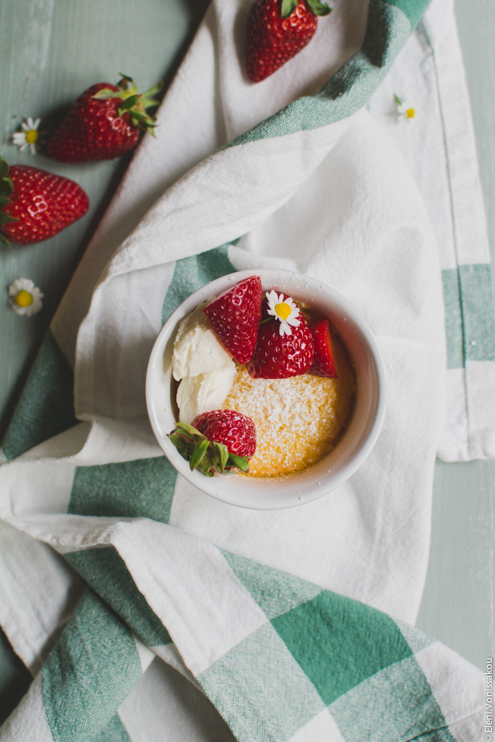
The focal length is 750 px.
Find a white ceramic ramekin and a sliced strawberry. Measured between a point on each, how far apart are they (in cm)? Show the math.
White ceramic ramekin: pixel (353, 433), depth ~ 31.1 cm
Sliced strawberry: pixel (237, 316), depth ~ 28.5 cm
Gap across the image ~ 6.7 cm
Depth gap = 31.1 - 28.5 = 2.6 cm
Distance = sqrt(gap across the image**2 + depth gap**2) = sqrt(6.7**2 + 2.6**2) = 7.2 cm
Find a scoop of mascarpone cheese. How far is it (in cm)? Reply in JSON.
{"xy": [200, 367], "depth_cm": 29.5}
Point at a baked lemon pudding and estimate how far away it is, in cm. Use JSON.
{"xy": [260, 384], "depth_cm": 31.7}
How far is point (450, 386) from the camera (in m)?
0.384
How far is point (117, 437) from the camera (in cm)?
35.5
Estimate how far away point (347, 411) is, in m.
0.325
